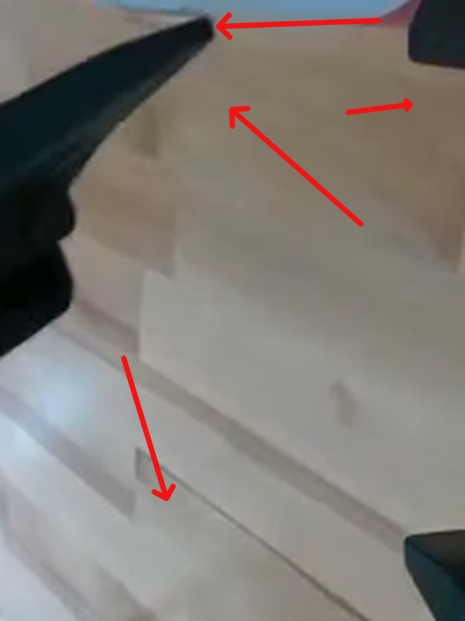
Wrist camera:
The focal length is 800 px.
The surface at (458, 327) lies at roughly 22.1 cm from the camera.
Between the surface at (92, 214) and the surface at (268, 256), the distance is 10.6 cm.
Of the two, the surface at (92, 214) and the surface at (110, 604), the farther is the surface at (110, 604).
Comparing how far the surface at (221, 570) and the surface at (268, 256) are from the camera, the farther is the surface at (221, 570).
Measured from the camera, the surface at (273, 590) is 31.0 cm away.
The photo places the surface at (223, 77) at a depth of 27.4 cm.
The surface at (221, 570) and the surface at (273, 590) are 3.2 cm apart.
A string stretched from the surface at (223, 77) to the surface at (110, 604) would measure 28.0 cm.
